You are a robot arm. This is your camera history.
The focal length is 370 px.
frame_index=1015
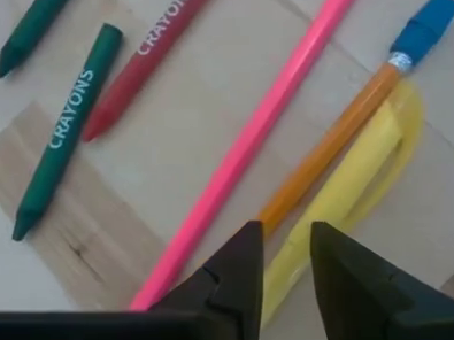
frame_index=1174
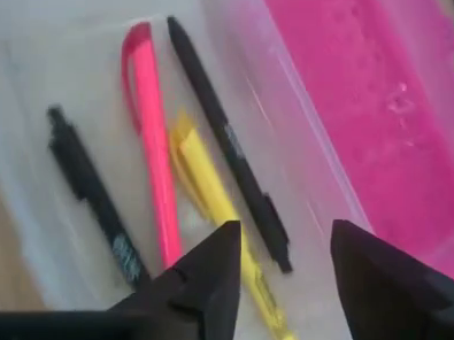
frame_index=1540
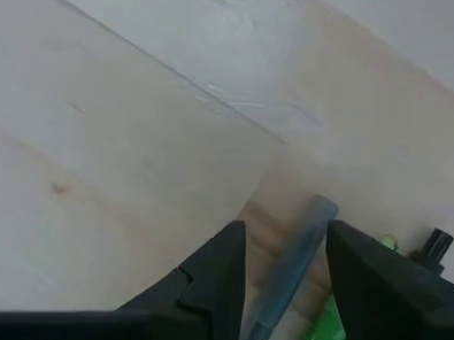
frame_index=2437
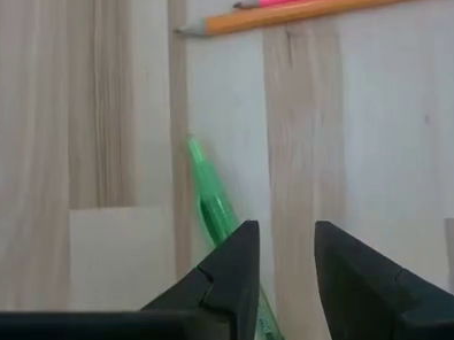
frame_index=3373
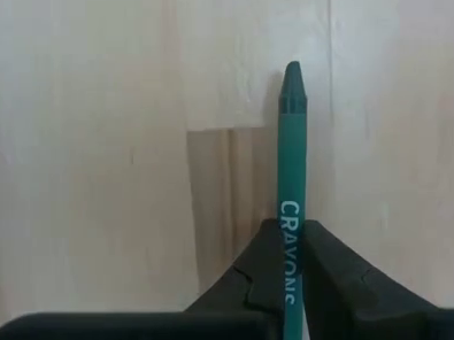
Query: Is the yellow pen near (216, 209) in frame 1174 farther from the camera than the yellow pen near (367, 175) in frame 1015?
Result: yes
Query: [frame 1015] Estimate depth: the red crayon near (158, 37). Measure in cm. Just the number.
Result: 14.0
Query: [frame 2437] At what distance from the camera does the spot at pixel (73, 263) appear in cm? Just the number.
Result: 16.1
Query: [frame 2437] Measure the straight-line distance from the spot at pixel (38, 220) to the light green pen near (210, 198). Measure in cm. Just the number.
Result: 7.2
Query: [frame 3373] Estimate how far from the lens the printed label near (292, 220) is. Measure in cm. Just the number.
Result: 10.2
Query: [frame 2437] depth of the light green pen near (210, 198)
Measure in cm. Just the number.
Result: 16.3
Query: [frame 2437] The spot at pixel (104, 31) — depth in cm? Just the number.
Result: 16.9
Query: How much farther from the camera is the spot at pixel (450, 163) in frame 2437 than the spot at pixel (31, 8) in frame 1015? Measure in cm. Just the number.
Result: 3.0
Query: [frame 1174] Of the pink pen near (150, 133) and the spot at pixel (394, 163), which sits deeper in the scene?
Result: spot at pixel (394, 163)
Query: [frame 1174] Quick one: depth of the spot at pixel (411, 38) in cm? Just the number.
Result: 25.2
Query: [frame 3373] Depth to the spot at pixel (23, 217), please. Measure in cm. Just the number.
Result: 10.8
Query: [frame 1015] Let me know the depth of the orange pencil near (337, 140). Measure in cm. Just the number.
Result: 12.1
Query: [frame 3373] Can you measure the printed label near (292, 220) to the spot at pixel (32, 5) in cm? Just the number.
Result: 9.0
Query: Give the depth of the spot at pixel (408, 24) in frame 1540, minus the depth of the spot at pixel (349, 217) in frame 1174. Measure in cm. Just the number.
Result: -7.0
